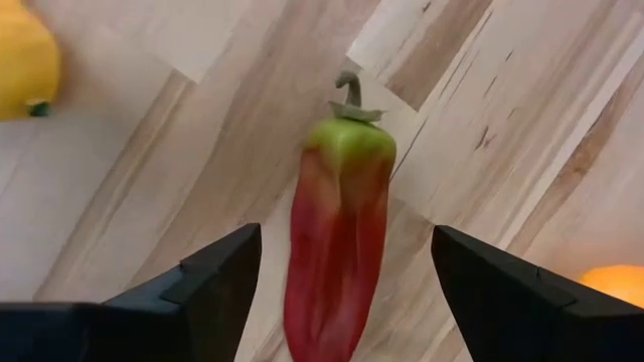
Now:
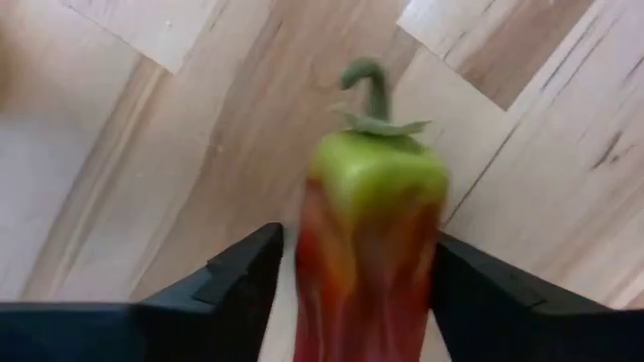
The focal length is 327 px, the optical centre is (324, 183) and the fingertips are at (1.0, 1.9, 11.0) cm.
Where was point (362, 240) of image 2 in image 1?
[345, 180]
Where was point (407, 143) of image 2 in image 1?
[370, 125]
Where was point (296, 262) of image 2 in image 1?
[292, 213]
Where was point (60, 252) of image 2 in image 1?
[98, 215]
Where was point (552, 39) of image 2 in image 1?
[442, 66]
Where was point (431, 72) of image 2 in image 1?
[368, 87]
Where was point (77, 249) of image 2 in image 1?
[111, 215]
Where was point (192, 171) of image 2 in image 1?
[206, 151]
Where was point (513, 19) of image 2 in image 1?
[416, 54]
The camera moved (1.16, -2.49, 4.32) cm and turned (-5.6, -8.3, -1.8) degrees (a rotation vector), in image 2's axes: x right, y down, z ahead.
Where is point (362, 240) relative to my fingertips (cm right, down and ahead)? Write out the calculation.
Match in image 1: (345, 180)
Lens distortion: small
Corrected for the turn = (345, 180) rotated by (5.6, 8.3, 1.8) degrees = (394, 149)
Parallax in y = 149 - 240 = -91 px
Pixels from centre = 149 - 183 = -34 px
Depth = (focal length · move down - pixels from centre · move ahead) / parallax = (327 · (-2.49) - (-34) · 4.32) / (-91) = (-814.23 - (-146.88)) / (-91) = -667.35 / (-91) = 7.3 cm
Right of the camera = (x - centre x) · depth / focal length = (362 - 324) · 7.3 / 327 = 0.8 cm
Down from the camera = (y - centre y) · depth / focal length = (240 - 183) · 7.3 / 327 = 1.3 cm
Offset = (right, down, depth) - fingertips = (0.8, 1.3, 7.3) - (1.0, 1.9, 11.0) = (-0.2, -0.6, -3.7) cm
Would closing now pinch that exact spot? no
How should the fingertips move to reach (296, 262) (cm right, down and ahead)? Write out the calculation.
Match in image 1: (292, 213)
Lens distortion: small
Corrected for the turn = (292, 213) rotated by (5.6, 8.3, 1.8) degrees = (339, 181)
Parallax in y = 181 - 262 = -81 px
Pixels from centre = 181 - 183 = -2 px
Depth = (focal length · move down - pixels from centre · move ahead) / parallax = (327 · (-2.49) - (-2) · 4.32) / (-81) = (-814.23 - (-8.64)) / (-81) = -805.59 / (-81) = 9.9 cm
Right of the camera = (x - centre x) · depth / focal length = (296 - 324) · 9.9 / 327 = -0.8 cm
Down from the camera = (y - centre y) · depth / focal length = (262 - 183) · 9.9 / 327 = 2.4 cm
Offset = (right, down, depth) - fingertips = (-0.8, 2.4, 9.9) - (1.0, 1.9, 11.0) = (-1.8, 0.5, -1.1) cm
Would closing now pinch that exact spot? yes
